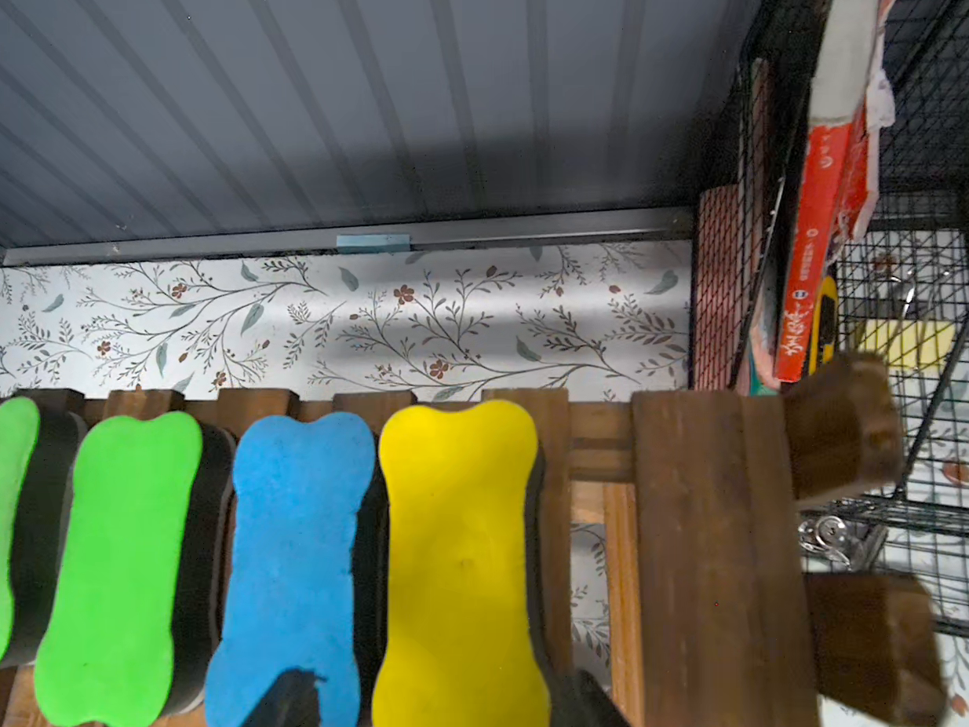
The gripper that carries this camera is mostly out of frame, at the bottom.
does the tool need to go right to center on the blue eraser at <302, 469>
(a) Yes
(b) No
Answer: b
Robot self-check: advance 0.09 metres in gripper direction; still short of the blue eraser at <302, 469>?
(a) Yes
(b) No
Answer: b
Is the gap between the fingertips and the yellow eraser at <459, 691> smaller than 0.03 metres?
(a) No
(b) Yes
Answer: b
